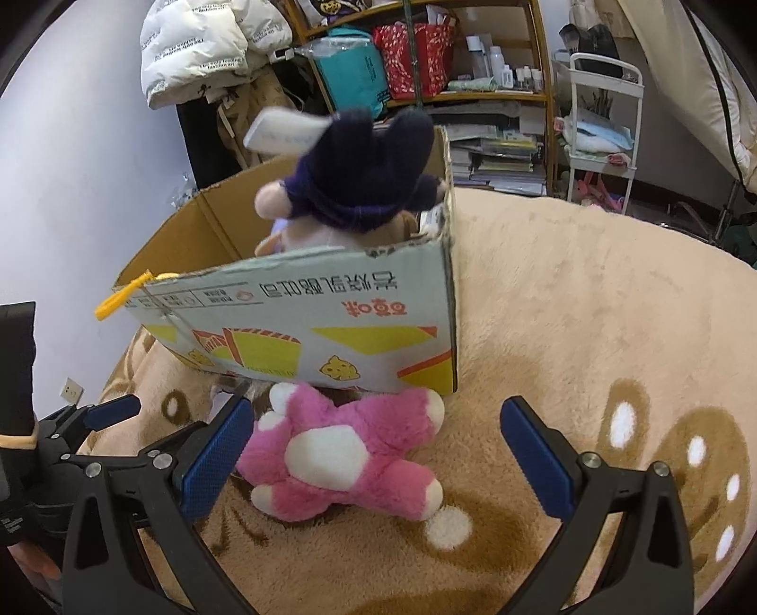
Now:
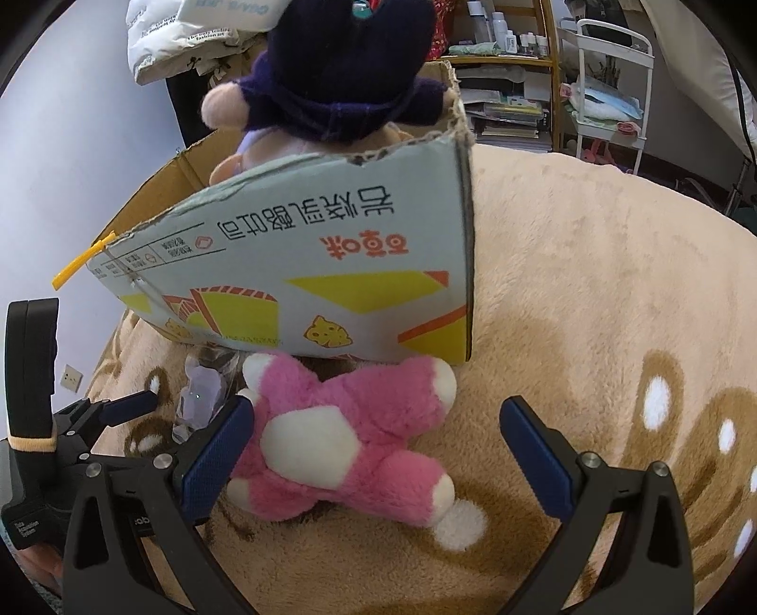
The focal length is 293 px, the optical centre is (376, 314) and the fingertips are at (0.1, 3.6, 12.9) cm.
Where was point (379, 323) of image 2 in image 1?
[383, 363]
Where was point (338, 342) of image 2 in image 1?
[348, 376]
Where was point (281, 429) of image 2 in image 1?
[303, 443]
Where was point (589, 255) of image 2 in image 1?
[567, 296]
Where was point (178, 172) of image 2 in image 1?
[198, 212]
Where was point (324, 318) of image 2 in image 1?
[338, 357]
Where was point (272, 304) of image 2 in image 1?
[296, 345]
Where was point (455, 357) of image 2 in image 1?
[444, 389]
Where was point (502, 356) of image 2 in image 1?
[485, 387]
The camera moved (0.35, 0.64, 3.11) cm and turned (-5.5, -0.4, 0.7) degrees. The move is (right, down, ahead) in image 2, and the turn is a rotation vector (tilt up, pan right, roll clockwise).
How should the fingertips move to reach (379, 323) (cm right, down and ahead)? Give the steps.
In image 1: (383, 363)
Lens distortion: too large to triangulate
Depth by eye ≈ 11.6 cm
Right of the camera = (x − centre x) × depth ÷ focal length = (379 − 376) × 11.6 ÷ 293 = 0.1 cm
Down from the camera = (y − centre y) × depth ÷ focal length = (323 − 314) × 11.6 ÷ 293 = 0.4 cm
From the fingertips = (right, down, depth) − fingertips = (0.1, 0.4, 11.6) − (0.1, 3.6, 12.9) = (0.0, -3.2, -1.3) cm
Would closing now pinch that exact spot? no
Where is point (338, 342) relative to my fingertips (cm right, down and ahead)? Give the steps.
In image 1: (348, 376)
Lens distortion: small
With the camera's turn undone = (348, 376) rotated by (5.5, 0.4, -0.7) degrees = (351, 347)
Shift in x = 351 − 338 = 13 px
Pixels from centre = 351 − 376 = -25 px
Depth = (focal length × move right − pixels from centre × move ahead) ÷ shift = (293 × 0.35 − (-25) × 3.11) ÷ 13 = (102.55 − (-77.75)) ÷ 13 = 180.3 ÷ 13 = 13.9 cm
Right of the camera = (x − centre x) × depth ÷ focal length = (338 − 376) × 13.9 ÷ 293 = -1.8 cm
Down from the camera = (y − centre y) × depth ÷ focal length = (342 − 314) × 13.9 ÷ 293 = 1.3 cm
From the fingertips = (right, down, depth) − fingertips = (-1.8, 1.3, 13.9) − (0.1, 3.6, 12.9) = (-1.9, -2.3, 1.0) cm
Would closing now pinch that exact spot? no
